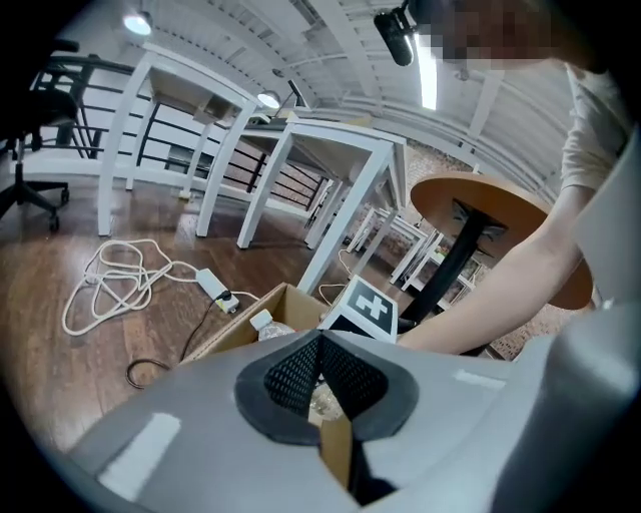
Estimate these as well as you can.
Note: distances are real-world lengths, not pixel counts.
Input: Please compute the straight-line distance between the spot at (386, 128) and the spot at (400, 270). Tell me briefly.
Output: About 275.1 centimetres apart.
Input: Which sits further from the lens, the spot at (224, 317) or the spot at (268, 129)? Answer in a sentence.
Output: It would be the spot at (268, 129).
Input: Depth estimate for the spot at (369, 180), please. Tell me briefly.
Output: 43.4 centimetres.
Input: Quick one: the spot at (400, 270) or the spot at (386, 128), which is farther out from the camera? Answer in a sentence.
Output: My answer is the spot at (386, 128).
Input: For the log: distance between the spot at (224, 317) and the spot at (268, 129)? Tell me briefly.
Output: ~108.7 centimetres
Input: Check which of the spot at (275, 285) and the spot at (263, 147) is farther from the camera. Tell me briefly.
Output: Probably the spot at (263, 147).
